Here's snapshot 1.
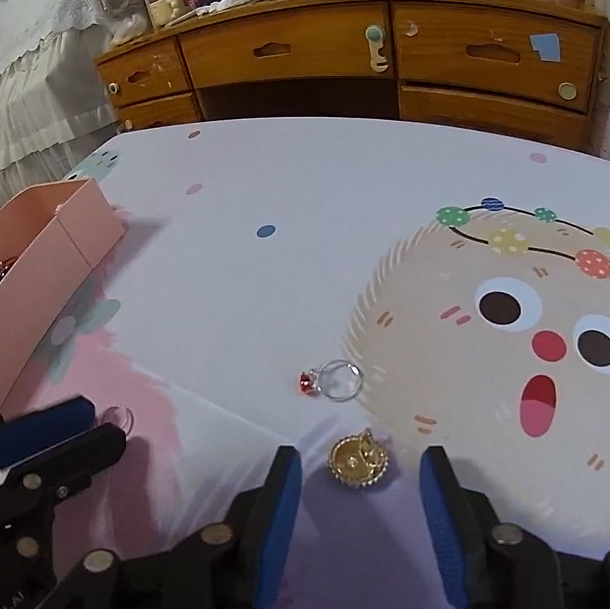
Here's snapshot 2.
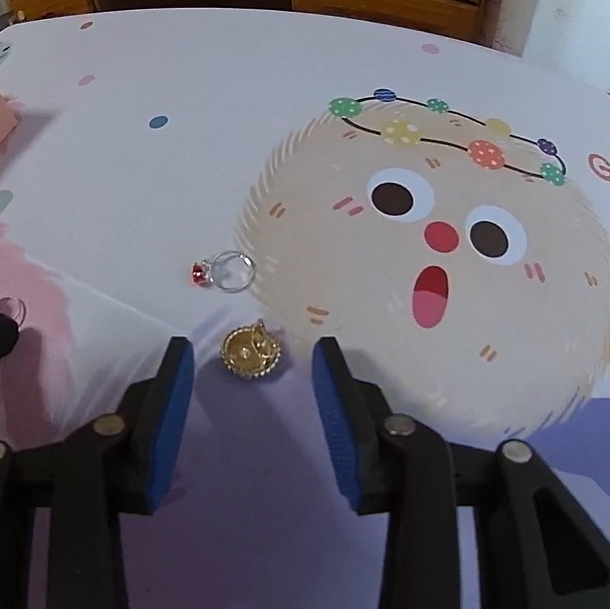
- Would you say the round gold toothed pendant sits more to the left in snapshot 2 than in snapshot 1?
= yes
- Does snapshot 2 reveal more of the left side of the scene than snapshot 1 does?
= no
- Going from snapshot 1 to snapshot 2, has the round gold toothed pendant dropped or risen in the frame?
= risen
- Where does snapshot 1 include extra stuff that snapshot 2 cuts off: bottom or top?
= top
